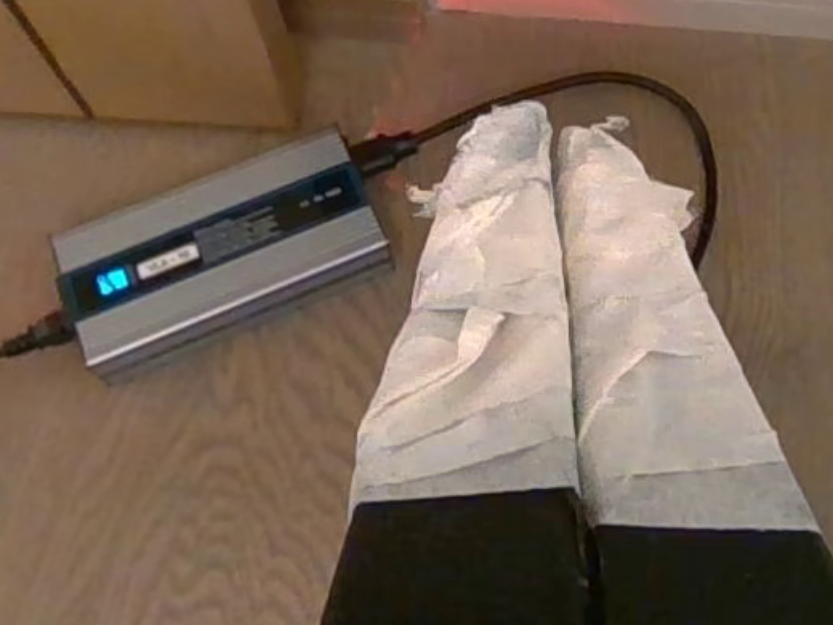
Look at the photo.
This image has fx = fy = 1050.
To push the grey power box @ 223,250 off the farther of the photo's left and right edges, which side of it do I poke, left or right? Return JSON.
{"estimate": "left"}
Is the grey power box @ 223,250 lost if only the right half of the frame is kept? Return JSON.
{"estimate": "yes"}
